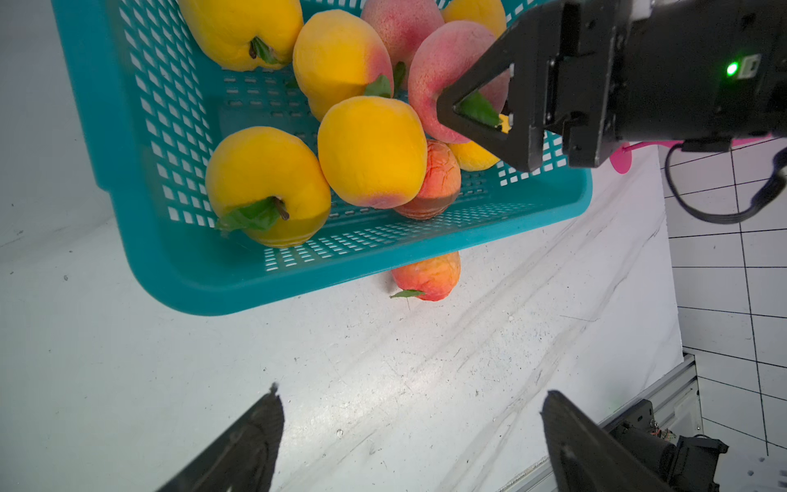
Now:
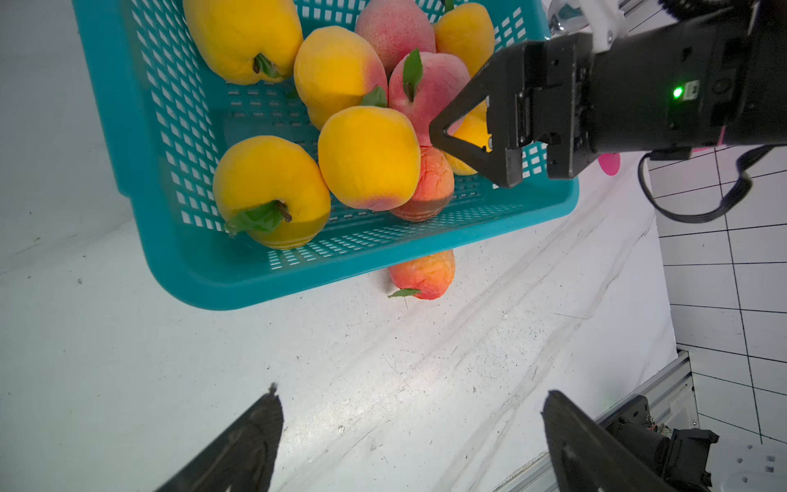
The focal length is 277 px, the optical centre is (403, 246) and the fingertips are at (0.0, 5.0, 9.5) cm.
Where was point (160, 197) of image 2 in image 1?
[143, 192]
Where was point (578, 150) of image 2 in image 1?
[605, 134]
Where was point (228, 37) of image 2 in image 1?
[222, 17]
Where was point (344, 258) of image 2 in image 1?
[344, 260]
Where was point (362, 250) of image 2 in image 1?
[365, 251]
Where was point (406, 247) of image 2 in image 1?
[410, 249]
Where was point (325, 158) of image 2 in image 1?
[325, 151]
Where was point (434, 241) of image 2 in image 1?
[440, 242]
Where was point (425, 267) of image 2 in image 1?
[429, 269]
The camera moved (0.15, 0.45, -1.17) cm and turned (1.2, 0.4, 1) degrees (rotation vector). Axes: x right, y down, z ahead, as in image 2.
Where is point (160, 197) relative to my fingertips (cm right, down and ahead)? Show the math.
Match in image 1: (143, 192)
Lens distortion: small
Without the rotation = (143, 192) rotated by (-1.2, -0.4, -1) degrees = (139, 202)
Parallax in x = 139 − 160 = -21 px
Pixels from centre = 139 − 403 = -264 px
Depth = (focal length × move right − pixels from centre × move ahead) ÷ parallax = (277 × 0.15 − (-264) × (-1.17)) ÷ (-21) = (41.55 − 308.88) ÷ (-21) = -267.33 ÷ (-21) = 12.7 cm
Right of the camera ≈ -11.3 cm
Down from the camera ≈ -2.1 cm
From the fingertips = (right, down, depth) − fingertips = (-11.3, -2.1, 12.7) − (0.0, 5.0, 9.5) = (-11.3, -7.1, 3.2) cm
Between the fingers? no
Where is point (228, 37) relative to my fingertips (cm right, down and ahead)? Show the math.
Match in image 1: (222, 17)
Lens distortion: small, but non-square pixels can throw off triangulation
Estimated depth ≈ 19.3 cm
Right of the camera ≈ -12.3 cm
Down from the camera ≈ -13.7 cm
From the fingertips = (right, down, depth) − fingertips = (-12.3, -13.7, 19.3) − (0.0, 5.0, 9.5) = (-12.3, -18.7, 9.8) cm
Between the fingers? no
